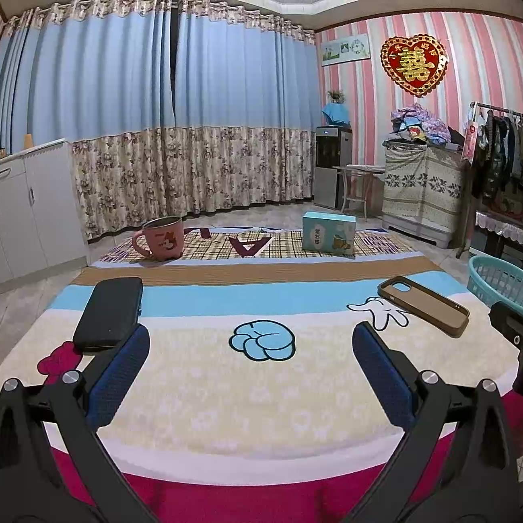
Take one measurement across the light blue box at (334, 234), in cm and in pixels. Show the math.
Real size ≈ 11.0 cm
Opposite edges: (301, 231), (355, 237)
Size in the image = √((355 - 301)² + (237 - 231)²) = 54 px
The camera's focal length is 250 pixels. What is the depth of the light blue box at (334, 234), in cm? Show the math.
Distance from the camera = focal length · real size / size in the image = 250 · 11.0 / 54 = 50.9 cm
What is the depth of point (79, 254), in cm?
155.7
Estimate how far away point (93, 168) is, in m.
1.837
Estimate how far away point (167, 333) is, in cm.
27.3
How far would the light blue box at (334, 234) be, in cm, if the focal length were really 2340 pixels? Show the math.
Distance from the camera = focal length · real size / size in the image = 2340 · 11.0 / 54 = 476.7 cm
